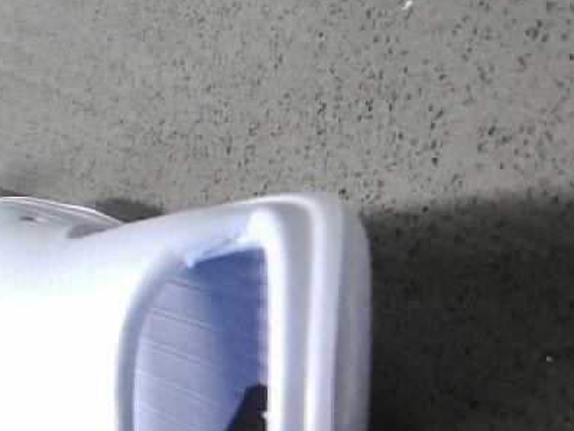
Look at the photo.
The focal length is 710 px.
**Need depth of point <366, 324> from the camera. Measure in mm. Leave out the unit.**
98

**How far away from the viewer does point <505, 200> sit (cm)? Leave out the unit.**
19.3

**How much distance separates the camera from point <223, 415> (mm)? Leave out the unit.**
155

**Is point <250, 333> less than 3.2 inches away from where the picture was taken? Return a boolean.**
False

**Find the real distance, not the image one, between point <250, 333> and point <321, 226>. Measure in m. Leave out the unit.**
0.039

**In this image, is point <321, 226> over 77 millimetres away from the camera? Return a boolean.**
True

